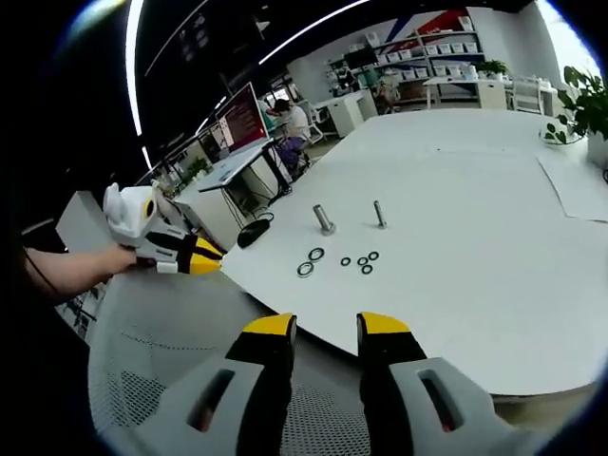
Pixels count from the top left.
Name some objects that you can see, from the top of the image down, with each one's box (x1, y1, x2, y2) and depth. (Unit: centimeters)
1. computer monitor: [217, 83, 268, 153]; 71.9 cm
2. metal bolt: [314, 204, 335, 236]; 42.0 cm
3. black computer mouse: [238, 218, 270, 248]; 54.6 cm

